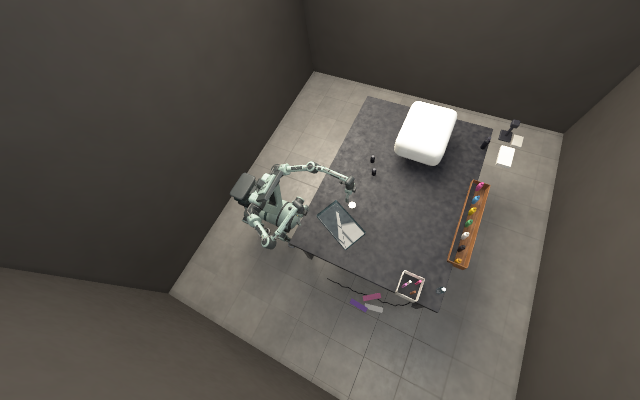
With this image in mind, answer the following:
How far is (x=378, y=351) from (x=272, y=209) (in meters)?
1.639

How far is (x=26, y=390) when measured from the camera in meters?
0.834

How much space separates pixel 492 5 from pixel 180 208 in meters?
3.498

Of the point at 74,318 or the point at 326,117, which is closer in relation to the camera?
the point at 74,318

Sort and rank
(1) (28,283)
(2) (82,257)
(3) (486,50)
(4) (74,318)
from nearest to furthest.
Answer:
(4) (74,318)
(1) (28,283)
(2) (82,257)
(3) (486,50)

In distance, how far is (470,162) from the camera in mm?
2324

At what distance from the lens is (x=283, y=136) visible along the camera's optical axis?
3.658m

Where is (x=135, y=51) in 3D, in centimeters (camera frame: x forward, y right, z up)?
(177.4, -122.5, 98.6)

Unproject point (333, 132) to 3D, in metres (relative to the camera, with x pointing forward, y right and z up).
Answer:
(3.588, 0.181, 0.906)

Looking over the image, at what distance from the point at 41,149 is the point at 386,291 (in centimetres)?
280.9

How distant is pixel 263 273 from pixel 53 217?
5.775 ft

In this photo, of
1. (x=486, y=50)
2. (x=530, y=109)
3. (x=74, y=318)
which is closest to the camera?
(x=74, y=318)

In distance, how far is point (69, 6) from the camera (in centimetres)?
141.2

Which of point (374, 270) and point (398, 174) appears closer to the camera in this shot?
point (374, 270)

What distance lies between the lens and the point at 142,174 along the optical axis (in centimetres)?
214.2

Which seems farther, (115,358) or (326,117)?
(326,117)

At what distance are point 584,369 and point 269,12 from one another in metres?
3.911

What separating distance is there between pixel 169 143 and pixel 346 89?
8.459 feet

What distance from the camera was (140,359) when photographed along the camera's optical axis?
134.3cm

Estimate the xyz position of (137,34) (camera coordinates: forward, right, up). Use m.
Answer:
(1.749, -1.194, 1.083)

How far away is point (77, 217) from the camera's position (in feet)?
5.973

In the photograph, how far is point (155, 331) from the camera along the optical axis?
69.72 inches

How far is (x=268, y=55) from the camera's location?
3015 mm
